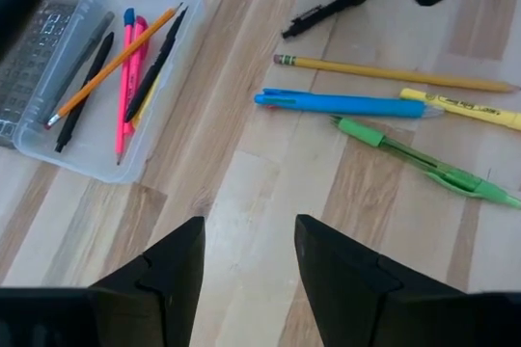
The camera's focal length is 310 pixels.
### Which direction, left or right, in the image should the green pen seen at [455, 178] be carried to place it onto the blue pen seen at [277, 97]?
left

### If you stuck a marker halfway between the green pen seen at [455, 178] and the blue pen seen at [277, 97], which side of the marker would the blue pen seen at [277, 97] be on, left or right?
left

### Which of the green pen seen at [455, 178] or the blue pen seen at [277, 97] has the larger y coordinate if y increases upward in the image?
the blue pen

